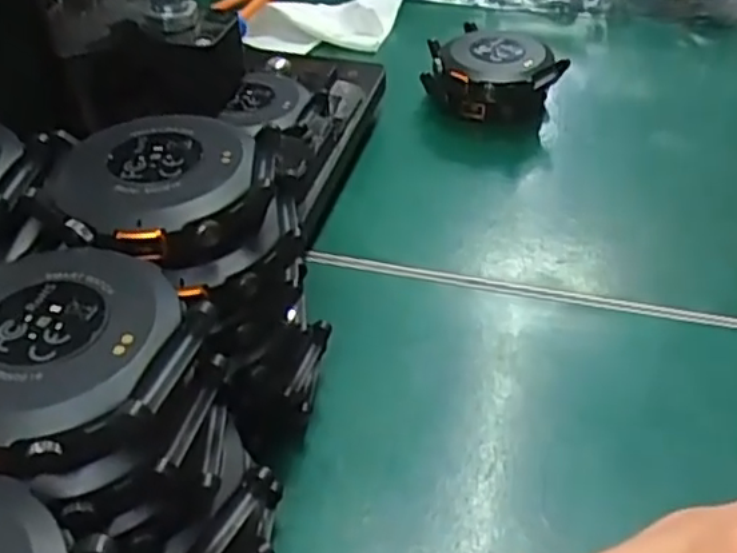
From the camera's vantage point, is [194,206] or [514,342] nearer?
[194,206]

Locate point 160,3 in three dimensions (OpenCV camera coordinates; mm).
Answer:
(-71, -93, 274)

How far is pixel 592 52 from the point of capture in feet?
1.45

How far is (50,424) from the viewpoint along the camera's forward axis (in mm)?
131

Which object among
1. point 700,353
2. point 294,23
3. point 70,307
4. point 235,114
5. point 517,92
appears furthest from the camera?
point 294,23

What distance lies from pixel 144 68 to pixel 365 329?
4.69 inches

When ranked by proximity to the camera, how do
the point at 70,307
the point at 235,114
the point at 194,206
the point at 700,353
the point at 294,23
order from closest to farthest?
the point at 70,307
the point at 194,206
the point at 700,353
the point at 235,114
the point at 294,23

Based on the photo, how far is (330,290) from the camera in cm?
27.1

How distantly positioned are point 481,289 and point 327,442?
0.252 feet

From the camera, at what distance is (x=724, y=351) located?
25.2 centimetres

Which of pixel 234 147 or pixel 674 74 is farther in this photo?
pixel 674 74

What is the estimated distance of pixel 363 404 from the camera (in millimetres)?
238

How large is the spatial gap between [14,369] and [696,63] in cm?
39.1

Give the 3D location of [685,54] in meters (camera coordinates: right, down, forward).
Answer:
(0.168, -0.118, 0.430)

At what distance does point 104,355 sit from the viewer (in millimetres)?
140

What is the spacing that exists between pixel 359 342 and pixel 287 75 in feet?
0.41

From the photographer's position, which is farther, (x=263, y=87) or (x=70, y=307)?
(x=263, y=87)

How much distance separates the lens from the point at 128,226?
16.9cm

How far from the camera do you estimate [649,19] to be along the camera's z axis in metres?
0.43

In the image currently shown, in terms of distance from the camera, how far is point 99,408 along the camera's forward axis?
0.13 meters

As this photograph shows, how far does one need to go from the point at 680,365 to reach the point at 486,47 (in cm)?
16.6

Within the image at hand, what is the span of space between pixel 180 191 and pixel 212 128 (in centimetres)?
2.6

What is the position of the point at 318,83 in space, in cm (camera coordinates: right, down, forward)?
(-2.0, -7.5, 31.5)
